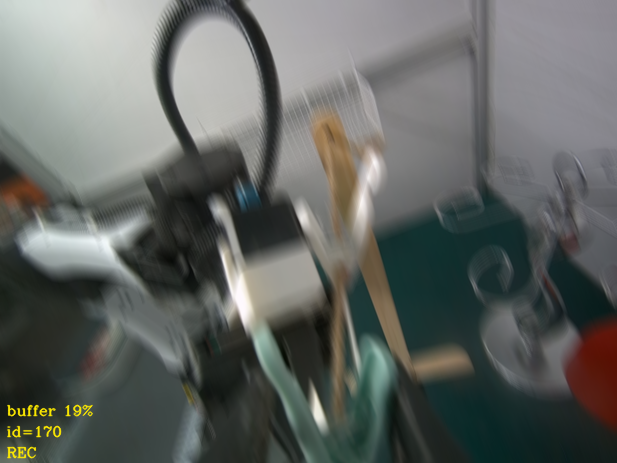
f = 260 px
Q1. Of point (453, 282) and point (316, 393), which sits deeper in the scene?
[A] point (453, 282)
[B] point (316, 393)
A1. A

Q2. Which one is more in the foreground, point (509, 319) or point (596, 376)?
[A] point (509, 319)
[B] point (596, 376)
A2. B

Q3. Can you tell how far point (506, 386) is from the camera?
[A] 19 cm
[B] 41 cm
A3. B

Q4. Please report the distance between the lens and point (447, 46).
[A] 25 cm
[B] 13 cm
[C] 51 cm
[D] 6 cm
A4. C

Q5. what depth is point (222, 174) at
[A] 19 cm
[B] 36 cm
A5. A

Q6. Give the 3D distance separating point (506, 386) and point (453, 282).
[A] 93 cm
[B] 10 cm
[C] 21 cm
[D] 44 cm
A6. C

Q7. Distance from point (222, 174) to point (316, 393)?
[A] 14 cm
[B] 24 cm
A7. A

